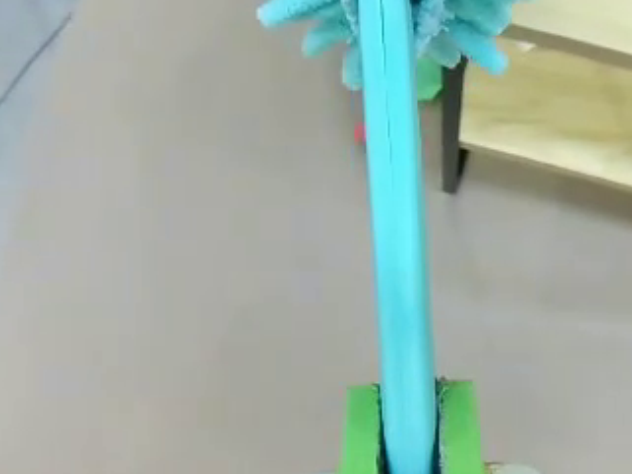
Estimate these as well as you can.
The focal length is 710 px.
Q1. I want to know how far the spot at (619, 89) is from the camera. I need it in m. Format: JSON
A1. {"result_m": 0.405}

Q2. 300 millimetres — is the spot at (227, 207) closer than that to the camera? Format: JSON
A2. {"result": false}

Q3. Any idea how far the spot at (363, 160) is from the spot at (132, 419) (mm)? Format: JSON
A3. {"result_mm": 300}

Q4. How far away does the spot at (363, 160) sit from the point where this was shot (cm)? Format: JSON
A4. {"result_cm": 59.4}

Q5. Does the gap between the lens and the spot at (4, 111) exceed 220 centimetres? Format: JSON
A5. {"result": false}

